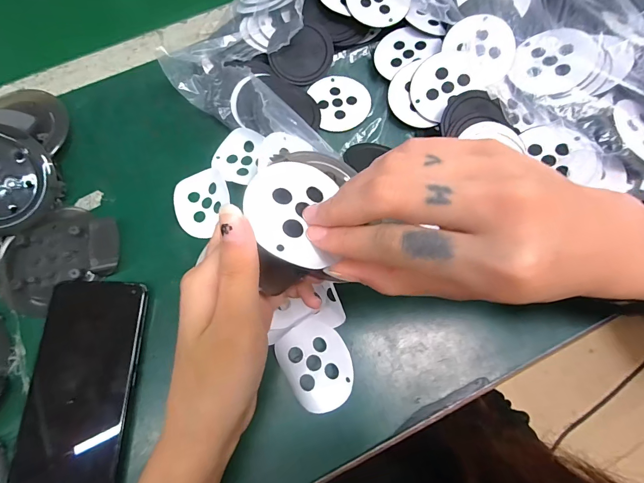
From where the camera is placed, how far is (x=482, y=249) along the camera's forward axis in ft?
0.404

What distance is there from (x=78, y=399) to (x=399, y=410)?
0.225m

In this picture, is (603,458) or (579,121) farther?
(603,458)

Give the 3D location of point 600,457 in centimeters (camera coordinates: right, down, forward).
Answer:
(61.9, 48.2, 85.4)

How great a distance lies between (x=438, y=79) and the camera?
31.0 centimetres

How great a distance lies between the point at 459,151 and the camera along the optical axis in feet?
0.478

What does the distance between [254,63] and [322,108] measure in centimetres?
7.8

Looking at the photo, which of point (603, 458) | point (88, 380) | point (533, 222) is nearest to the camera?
point (533, 222)

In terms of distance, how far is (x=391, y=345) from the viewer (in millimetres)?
271

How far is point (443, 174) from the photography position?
0.135 metres

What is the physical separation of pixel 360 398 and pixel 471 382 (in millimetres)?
80

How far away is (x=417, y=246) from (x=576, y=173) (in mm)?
238

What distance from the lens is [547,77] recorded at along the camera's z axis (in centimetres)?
30.0

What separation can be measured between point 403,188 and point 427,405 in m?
0.193

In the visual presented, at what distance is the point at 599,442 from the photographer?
861 millimetres

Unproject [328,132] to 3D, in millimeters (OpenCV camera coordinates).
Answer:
(5, -102, 318)

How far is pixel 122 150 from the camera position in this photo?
30.0 centimetres

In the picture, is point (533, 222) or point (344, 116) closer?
point (533, 222)

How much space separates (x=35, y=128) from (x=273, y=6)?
241 mm

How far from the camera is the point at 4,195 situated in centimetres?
26.1

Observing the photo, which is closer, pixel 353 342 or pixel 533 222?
pixel 533 222

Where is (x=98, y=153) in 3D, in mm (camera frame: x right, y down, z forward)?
(-205, -81, 297)

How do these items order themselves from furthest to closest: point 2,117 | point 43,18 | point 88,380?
point 43,18
point 2,117
point 88,380
